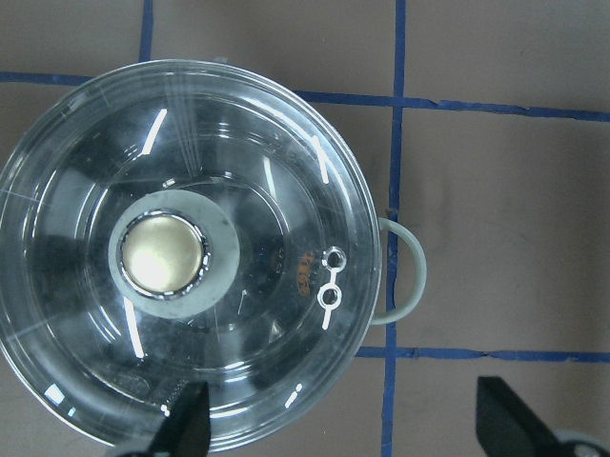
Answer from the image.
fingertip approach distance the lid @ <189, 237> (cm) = 6.0
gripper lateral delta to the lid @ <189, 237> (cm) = left by 6.9
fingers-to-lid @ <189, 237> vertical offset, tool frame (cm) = up by 4.7
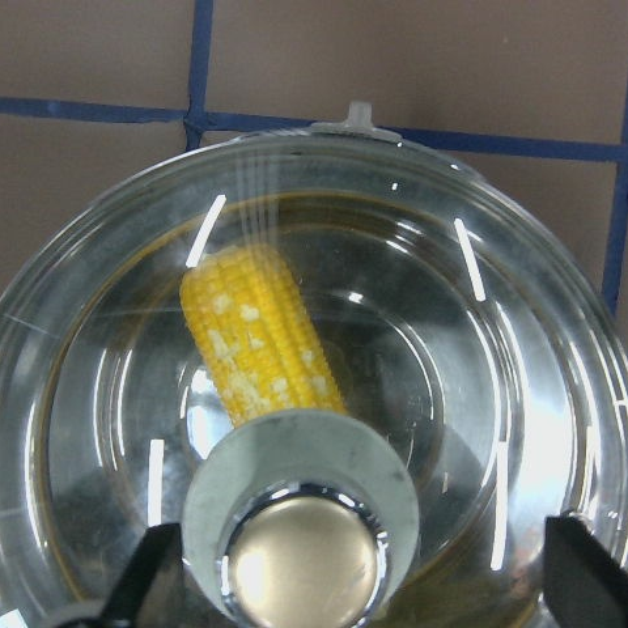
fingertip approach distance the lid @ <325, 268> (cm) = 11.2
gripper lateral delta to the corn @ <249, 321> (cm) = left by 3.8
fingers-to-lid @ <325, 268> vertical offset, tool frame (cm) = up by 6.5
